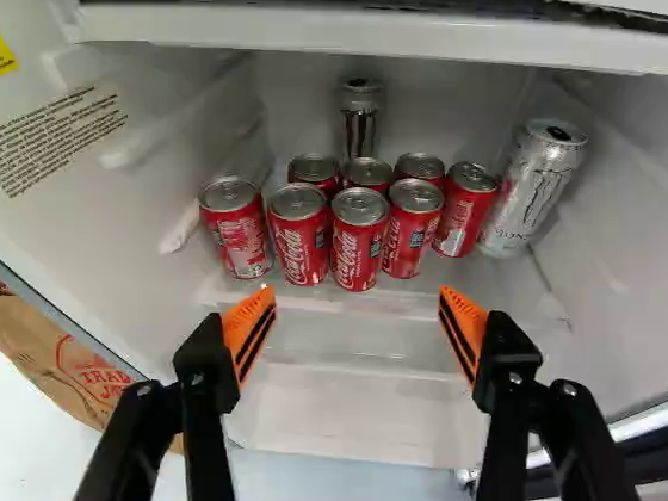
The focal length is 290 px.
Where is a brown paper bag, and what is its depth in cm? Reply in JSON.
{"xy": [86, 387], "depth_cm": 48.6}
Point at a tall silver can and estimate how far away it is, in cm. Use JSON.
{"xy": [548, 156], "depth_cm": 26.3}
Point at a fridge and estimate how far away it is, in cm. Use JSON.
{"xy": [190, 67], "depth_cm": 25.6}
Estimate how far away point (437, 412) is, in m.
0.569
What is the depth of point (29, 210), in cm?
14.2
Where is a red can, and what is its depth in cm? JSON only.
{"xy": [470, 187], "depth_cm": 29.5}
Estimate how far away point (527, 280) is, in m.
0.345
